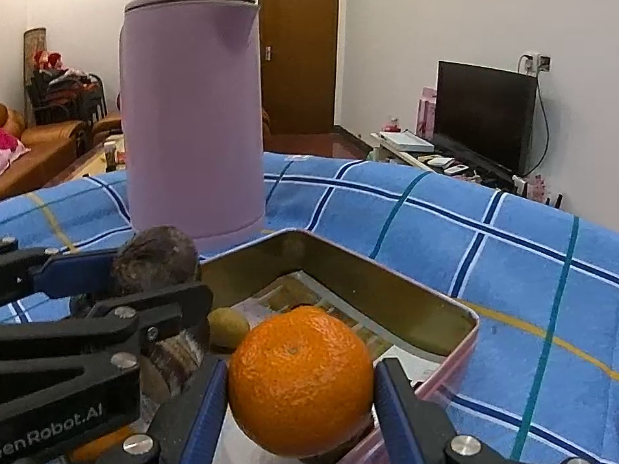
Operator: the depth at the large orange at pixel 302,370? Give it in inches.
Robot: It's roughly 4.2 in from the lens.
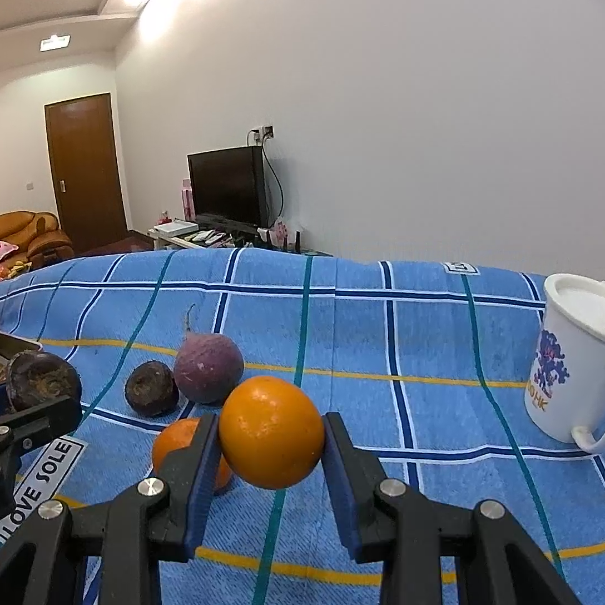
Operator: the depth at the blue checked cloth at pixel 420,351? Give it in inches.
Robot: It's roughly 10.5 in from the lens.
